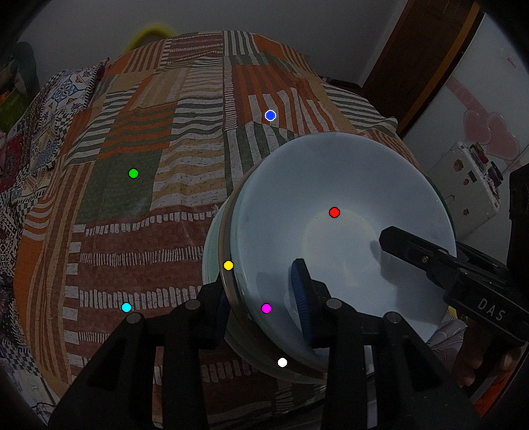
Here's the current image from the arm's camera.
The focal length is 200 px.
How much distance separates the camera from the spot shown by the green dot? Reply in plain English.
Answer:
Its depth is about 20.2 centimetres.
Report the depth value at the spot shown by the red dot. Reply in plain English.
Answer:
About 14.9 centimetres from the camera.
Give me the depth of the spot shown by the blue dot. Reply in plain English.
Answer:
Around 24.8 centimetres.
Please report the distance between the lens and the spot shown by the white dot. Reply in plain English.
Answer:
About 7.5 centimetres from the camera.
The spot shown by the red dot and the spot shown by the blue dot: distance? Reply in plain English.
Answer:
About 16.9 centimetres.
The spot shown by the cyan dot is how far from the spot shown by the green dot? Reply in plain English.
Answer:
Around 15.1 centimetres, point to point.
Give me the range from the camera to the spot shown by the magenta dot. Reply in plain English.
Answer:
Maybe 7.9 centimetres.
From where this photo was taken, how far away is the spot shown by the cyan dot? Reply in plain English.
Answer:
About 13.3 centimetres from the camera.
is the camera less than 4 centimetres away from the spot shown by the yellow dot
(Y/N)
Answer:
N.
